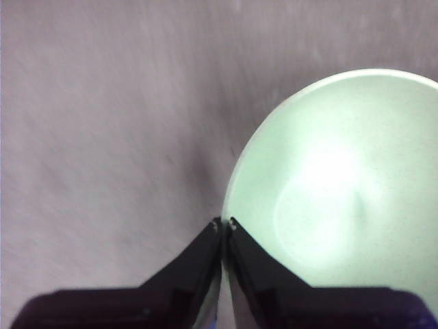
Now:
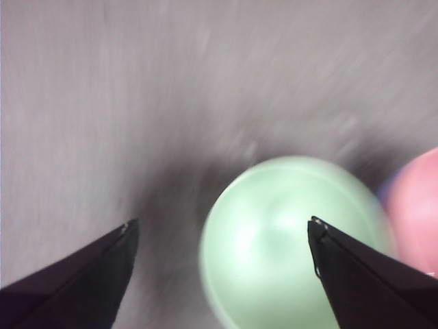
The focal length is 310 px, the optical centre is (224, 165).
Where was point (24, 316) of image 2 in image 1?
on the gripper
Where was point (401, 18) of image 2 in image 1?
out of view
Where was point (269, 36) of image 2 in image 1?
out of view
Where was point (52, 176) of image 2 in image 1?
[110, 141]
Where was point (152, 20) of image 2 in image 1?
out of view
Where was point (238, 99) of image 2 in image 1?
[273, 56]
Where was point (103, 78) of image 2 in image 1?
[144, 46]
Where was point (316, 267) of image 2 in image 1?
on the gripper
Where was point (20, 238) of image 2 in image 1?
[91, 194]
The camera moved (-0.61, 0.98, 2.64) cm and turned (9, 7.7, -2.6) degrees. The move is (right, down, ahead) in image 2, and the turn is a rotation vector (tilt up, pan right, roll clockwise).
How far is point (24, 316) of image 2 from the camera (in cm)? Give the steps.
Match in image 1: it moves with the camera, so can't triangulate
Depth by eye ≈ 6.6 cm
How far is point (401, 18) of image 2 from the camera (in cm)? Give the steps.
Match in image 1: out of view, so can't triangulate
Depth by eye ≈ 45.3 cm
